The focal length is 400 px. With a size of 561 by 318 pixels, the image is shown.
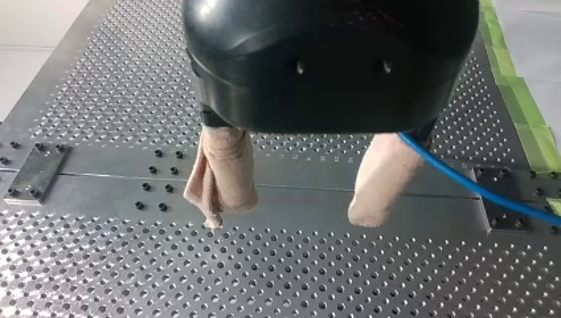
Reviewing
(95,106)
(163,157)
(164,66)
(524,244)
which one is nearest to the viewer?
(524,244)

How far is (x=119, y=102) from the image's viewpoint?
64.9 centimetres

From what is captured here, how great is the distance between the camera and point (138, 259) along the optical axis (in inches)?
18.83

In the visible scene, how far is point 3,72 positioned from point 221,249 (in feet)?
5.722

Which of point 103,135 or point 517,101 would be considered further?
point 517,101

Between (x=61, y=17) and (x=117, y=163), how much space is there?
146.9 centimetres

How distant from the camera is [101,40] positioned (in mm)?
754

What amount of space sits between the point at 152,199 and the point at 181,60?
11.90 inches

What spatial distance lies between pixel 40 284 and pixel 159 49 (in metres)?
0.452

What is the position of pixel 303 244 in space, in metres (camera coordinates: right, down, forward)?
(0.023, 0.089, 0.492)

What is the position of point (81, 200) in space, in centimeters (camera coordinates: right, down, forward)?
(-26.7, 3.8, 53.0)

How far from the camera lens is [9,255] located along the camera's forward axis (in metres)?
0.480

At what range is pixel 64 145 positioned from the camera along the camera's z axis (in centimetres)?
58.3

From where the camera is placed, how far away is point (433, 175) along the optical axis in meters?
0.561

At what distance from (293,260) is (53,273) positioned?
27.7cm

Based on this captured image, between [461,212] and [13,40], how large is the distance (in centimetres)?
201.5

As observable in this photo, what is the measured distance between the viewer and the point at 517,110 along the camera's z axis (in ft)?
2.113

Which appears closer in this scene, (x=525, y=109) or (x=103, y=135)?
(x=103, y=135)

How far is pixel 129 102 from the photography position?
0.650m

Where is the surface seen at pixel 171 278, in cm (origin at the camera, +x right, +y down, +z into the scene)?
(-13.1, 12.3, 46.2)

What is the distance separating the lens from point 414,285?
18.13 inches

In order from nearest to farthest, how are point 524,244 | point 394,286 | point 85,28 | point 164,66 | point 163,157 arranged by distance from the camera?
point 394,286 → point 524,244 → point 163,157 → point 164,66 → point 85,28

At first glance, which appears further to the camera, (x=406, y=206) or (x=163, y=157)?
(x=163, y=157)
